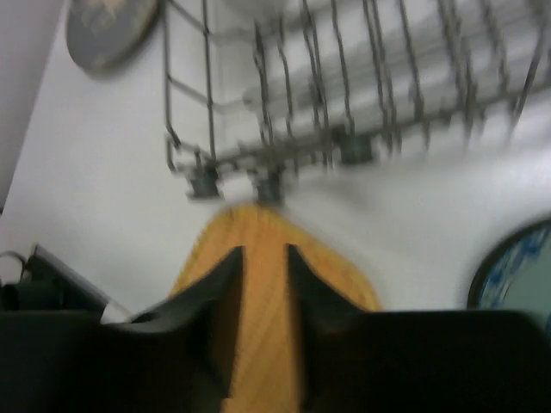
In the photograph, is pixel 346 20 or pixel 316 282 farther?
pixel 346 20

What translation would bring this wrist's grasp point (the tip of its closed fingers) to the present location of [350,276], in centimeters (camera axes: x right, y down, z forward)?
(6.3, 3.4, 11.7)

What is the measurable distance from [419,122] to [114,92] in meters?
0.42

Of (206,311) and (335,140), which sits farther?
(335,140)

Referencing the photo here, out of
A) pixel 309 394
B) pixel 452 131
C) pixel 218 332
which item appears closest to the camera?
pixel 309 394

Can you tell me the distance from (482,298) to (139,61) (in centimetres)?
48.1

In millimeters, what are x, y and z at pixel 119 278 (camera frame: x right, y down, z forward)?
(-198, 87, 424)

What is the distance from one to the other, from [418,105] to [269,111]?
0.466 ft

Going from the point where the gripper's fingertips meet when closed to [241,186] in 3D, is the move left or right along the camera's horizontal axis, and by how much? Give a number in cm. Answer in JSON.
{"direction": "left", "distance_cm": 3.1}

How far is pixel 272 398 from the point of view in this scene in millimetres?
286

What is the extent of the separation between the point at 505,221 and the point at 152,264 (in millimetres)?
351

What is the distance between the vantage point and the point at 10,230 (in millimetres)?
572

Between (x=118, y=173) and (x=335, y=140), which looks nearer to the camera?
(x=335, y=140)

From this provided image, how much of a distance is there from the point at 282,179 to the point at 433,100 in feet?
0.47

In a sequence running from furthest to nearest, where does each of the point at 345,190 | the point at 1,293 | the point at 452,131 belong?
1. the point at 1,293
2. the point at 345,190
3. the point at 452,131

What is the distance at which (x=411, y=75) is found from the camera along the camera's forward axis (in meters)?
0.28

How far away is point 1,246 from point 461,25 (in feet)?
2.38

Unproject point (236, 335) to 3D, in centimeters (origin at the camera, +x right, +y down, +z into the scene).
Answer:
(-1.5, 4.8, 12.8)

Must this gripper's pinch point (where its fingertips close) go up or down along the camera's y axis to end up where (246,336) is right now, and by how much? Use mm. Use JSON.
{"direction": "down", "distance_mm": 96}

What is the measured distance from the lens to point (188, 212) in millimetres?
381

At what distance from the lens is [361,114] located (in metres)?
0.30

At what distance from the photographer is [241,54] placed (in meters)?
0.37

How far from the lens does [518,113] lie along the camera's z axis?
0.24 meters

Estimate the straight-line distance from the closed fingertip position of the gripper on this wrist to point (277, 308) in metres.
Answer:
0.16

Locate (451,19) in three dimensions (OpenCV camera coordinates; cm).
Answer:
(13.9, -15.1, 26.8)

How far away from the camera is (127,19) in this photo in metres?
0.47

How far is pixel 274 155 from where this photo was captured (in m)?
0.26
